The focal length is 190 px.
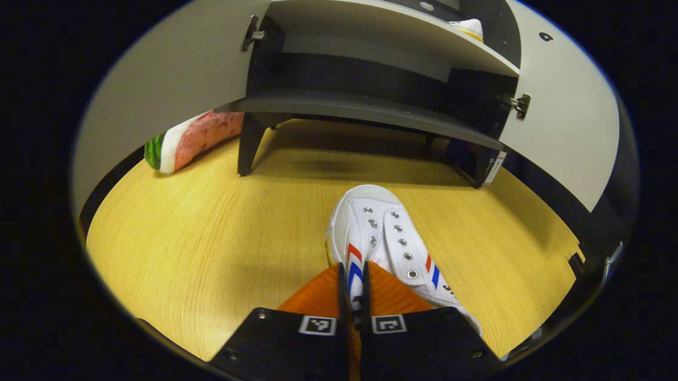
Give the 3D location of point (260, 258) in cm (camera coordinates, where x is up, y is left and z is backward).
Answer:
(-7.5, 7.7, -16.2)

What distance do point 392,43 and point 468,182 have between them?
41.8cm

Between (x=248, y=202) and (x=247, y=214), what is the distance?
23 millimetres

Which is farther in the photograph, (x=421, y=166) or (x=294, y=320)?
(x=421, y=166)

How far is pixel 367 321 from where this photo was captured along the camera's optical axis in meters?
0.069

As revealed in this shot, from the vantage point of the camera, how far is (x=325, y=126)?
0.505 meters

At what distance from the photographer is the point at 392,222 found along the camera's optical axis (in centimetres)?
17.7

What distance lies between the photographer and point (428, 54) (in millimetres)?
322

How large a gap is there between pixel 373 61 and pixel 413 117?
0.292 metres

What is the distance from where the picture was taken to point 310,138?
1.359 feet

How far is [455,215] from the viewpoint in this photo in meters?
0.255

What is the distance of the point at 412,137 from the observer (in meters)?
0.566

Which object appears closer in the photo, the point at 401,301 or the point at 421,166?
the point at 401,301

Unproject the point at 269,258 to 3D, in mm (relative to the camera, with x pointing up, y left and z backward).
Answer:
(-75, 68, -164)

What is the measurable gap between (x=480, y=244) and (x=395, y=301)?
0.206 meters

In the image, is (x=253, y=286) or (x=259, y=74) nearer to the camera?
(x=253, y=286)

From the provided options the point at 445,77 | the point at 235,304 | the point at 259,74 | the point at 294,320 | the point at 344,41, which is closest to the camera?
the point at 294,320

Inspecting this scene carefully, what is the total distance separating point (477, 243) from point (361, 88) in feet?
1.489

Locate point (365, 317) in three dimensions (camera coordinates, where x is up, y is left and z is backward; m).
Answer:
(-0.071, -0.011, -0.073)

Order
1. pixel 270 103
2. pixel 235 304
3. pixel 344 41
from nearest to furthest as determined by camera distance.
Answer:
pixel 235 304 < pixel 270 103 < pixel 344 41

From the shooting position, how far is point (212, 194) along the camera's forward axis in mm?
222

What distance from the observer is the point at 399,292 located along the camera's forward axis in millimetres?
96

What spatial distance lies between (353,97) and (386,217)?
0.864 ft
